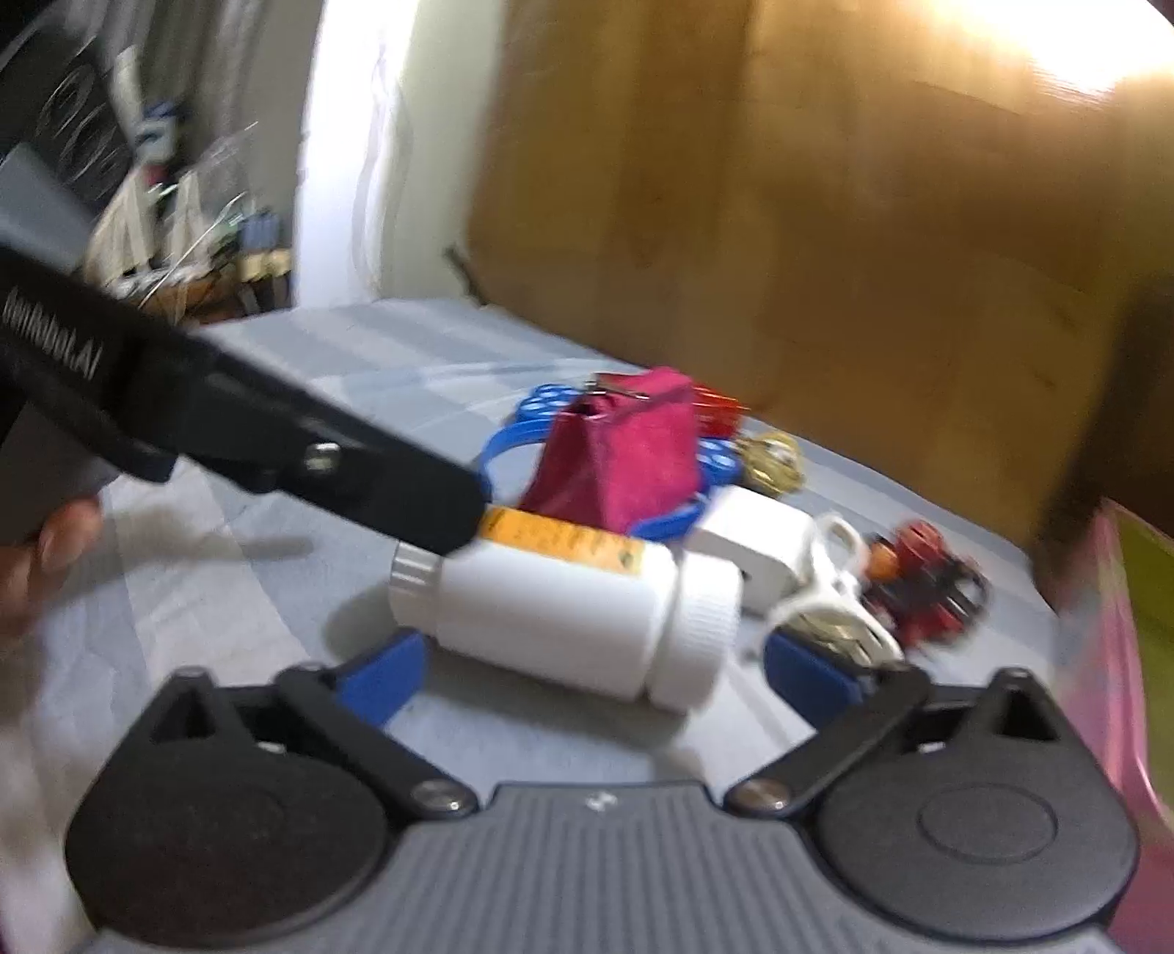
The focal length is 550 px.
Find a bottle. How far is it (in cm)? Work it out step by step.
Position in the image: (596, 610)
Endpoints: (392, 563), (733, 643)
Apparent span = √((733 − 392)² + (643 − 563)²) = 350 px
Real span ≈ 10.3 cm
Depth = focal length × real span / apparent span = 550 × 10.3 / 350 = 16.2 cm
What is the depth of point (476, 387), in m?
0.402
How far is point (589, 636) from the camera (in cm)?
14.9
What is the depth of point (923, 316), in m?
0.331
